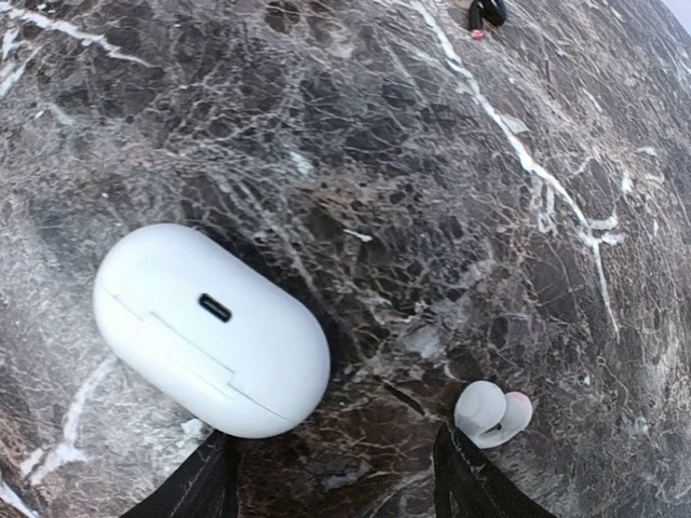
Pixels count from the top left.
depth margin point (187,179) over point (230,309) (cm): 2.4
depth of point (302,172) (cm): 11.4
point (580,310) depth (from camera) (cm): 12.5
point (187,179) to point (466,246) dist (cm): 9.4
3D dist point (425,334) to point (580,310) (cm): 7.1
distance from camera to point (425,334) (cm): 11.3
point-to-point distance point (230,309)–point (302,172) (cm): 5.2
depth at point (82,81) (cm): 10.6
